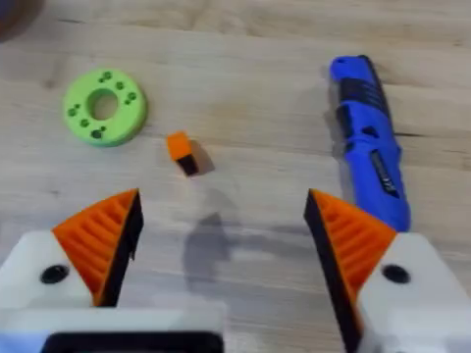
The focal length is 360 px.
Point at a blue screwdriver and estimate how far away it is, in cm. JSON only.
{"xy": [364, 118], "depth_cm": 37.0}
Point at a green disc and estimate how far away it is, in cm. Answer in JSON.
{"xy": [109, 131], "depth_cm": 39.4}
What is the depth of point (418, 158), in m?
0.398
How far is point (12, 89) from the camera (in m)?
0.427
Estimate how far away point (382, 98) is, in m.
0.375
